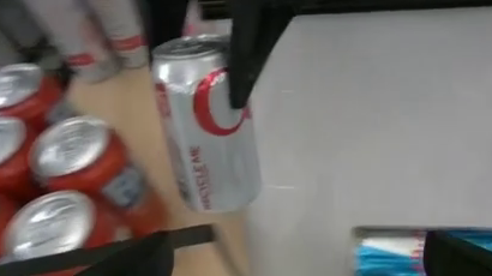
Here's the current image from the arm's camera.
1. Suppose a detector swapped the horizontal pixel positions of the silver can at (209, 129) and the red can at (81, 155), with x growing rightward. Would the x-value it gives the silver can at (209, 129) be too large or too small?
Too small.
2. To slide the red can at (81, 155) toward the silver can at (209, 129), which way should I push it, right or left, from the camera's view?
Right.
